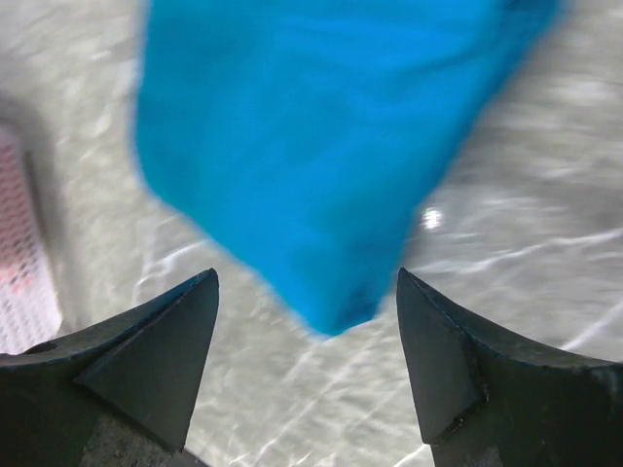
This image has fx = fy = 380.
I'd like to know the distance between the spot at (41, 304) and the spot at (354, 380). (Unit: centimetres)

approx. 42.9 centimetres

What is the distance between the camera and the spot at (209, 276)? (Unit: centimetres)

approx. 13.8 centimetres

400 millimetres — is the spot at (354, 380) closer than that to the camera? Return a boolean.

true

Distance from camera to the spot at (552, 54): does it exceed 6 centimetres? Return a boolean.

true

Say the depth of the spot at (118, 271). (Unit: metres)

approx. 0.403 metres

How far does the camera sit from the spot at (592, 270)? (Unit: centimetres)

approx. 17.9 centimetres

